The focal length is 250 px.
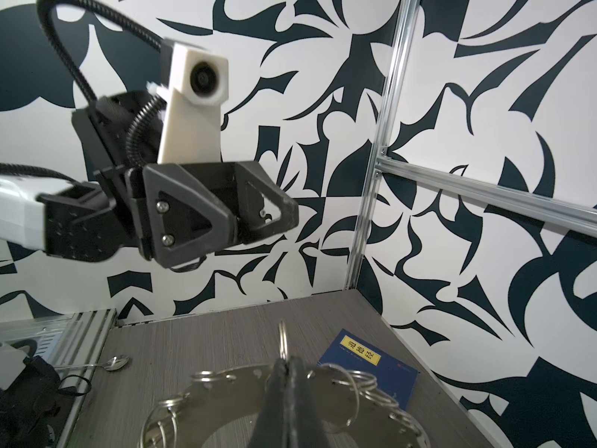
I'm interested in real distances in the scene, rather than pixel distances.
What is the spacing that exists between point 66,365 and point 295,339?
490 millimetres

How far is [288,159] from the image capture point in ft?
2.244

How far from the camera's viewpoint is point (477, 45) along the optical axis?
1.694 feet

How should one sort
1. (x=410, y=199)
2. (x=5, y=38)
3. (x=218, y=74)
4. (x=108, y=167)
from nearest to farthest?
1. (x=218, y=74)
2. (x=108, y=167)
3. (x=5, y=38)
4. (x=410, y=199)

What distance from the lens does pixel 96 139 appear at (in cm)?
22.6

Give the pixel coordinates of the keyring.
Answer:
(205, 378)

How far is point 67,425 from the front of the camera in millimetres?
400

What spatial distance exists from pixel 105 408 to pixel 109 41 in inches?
25.25

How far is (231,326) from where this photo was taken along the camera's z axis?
0.644 meters

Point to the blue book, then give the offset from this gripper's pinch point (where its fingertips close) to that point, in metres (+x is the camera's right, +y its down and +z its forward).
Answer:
[369, 364], offset (0.164, 0.248, 0.481)

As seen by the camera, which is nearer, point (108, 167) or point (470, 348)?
point (108, 167)

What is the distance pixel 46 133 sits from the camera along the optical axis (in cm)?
47.9

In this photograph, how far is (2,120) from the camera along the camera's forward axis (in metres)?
0.450

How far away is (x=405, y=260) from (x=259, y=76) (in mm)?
581

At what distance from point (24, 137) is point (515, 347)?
3.303 ft

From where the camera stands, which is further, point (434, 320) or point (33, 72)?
point (434, 320)

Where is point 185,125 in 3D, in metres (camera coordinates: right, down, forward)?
(-0.086, -0.070, 0.187)

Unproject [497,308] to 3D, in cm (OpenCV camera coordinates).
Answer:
(38.4, 15.4, 50.0)

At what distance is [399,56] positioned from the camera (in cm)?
67.7
